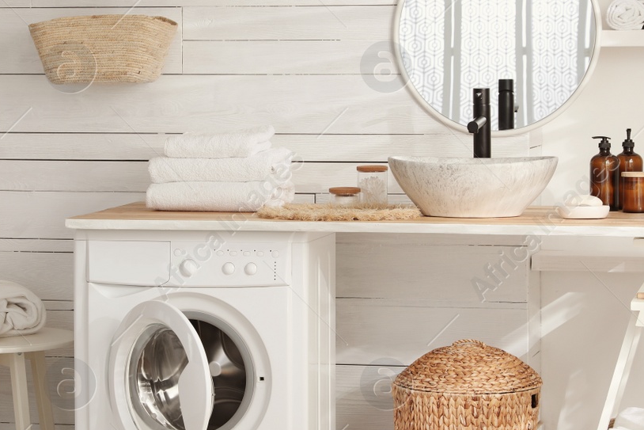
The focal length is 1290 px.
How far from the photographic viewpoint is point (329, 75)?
362 centimetres

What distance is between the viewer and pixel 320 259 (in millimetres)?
3300

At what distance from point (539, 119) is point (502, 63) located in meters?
0.19

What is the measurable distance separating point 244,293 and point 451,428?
626mm

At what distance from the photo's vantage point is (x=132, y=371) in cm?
320

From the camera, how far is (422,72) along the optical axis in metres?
3.61

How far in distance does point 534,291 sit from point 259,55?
1.02 m

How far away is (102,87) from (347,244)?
838 mm

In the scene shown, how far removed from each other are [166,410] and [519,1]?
1.47m

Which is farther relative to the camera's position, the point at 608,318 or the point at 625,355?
the point at 608,318

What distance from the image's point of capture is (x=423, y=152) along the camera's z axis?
3625 mm

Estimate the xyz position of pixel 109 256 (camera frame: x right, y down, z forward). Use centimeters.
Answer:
(-53, 10, 320)

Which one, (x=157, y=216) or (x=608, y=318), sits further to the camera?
(x=608, y=318)

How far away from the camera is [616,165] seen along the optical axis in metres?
3.31

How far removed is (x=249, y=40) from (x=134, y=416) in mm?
1124

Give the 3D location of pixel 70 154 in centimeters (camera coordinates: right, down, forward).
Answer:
(-73, -18, 372)

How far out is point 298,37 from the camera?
3.62m

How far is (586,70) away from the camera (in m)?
3.63

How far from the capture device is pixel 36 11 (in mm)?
3707

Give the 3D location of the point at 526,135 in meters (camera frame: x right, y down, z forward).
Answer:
(0.56, -0.22, 3.63)
